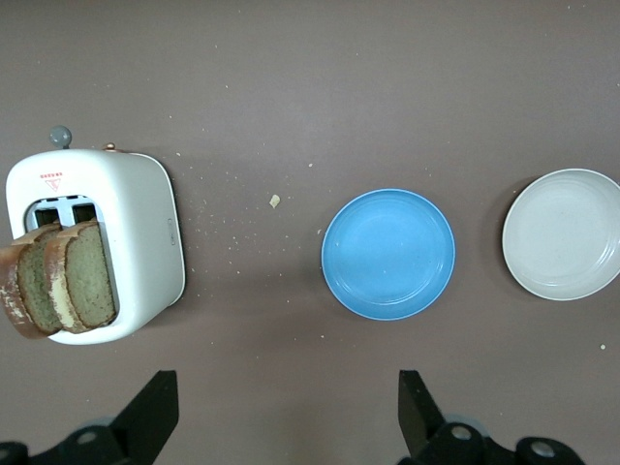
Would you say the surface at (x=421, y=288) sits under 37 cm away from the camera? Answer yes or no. no
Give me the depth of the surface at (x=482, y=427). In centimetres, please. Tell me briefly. 62.0 cm, roughly.
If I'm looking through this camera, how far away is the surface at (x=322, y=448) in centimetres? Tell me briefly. Around 62.5 cm.
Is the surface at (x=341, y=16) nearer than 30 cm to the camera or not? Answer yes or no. no
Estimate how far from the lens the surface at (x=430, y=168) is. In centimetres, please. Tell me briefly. The camera is 56.1 cm from the surface at (x=430, y=168).
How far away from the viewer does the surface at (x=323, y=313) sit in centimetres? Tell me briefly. It's about 59.1 cm away.
